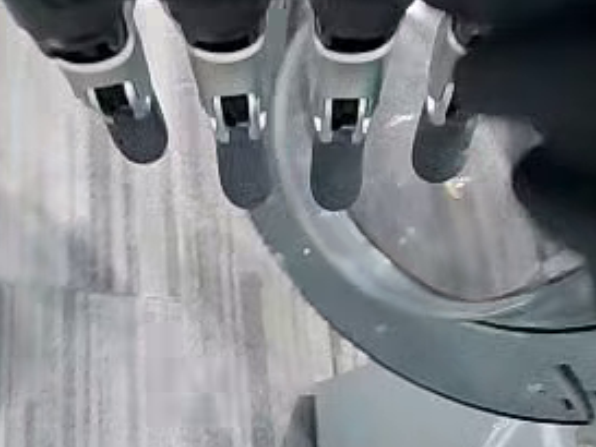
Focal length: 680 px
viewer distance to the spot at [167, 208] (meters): 0.757
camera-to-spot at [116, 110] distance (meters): 0.163
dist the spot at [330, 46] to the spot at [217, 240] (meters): 0.667
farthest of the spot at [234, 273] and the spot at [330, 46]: spot at [234, 273]
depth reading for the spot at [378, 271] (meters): 0.446
